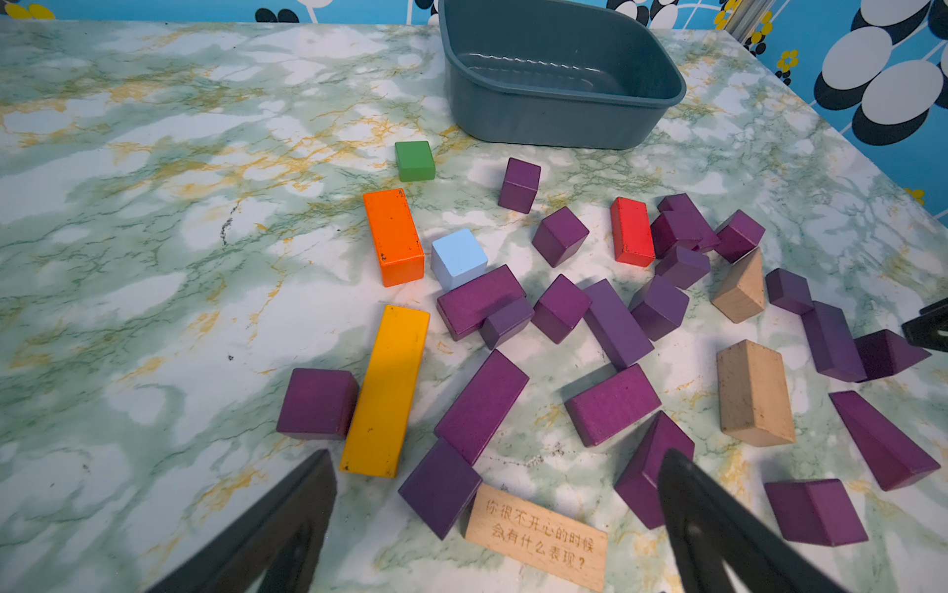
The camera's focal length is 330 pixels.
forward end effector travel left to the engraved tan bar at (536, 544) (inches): 1.3
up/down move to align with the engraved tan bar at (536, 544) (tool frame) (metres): down by 0.106
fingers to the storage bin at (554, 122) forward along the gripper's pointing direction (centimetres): 28.2
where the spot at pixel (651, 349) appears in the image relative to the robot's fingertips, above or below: above
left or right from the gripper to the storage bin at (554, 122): right
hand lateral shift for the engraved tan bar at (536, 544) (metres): right by 0.024
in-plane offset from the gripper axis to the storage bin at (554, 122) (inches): right by 2.4; up by 2.7
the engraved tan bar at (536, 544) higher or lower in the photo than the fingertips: lower
